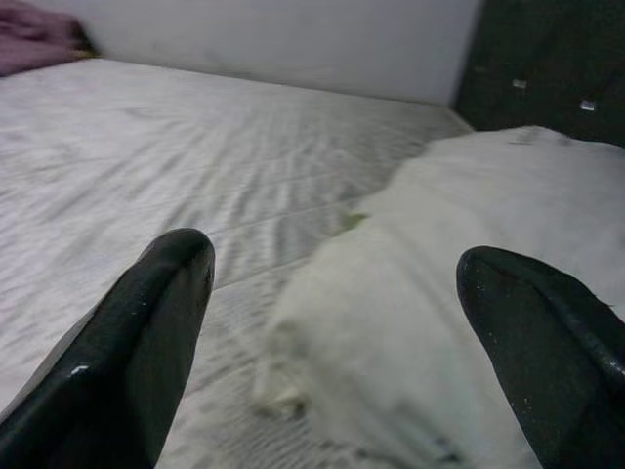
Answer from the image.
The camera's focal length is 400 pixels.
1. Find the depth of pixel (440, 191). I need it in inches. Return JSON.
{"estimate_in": 14.3}
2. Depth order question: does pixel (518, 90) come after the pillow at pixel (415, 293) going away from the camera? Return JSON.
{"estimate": true}
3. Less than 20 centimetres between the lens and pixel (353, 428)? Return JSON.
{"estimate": false}
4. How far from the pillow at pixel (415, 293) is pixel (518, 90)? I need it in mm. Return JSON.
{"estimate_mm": 888}
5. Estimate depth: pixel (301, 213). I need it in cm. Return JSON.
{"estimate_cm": 60.1}
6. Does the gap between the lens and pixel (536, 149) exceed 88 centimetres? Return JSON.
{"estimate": false}
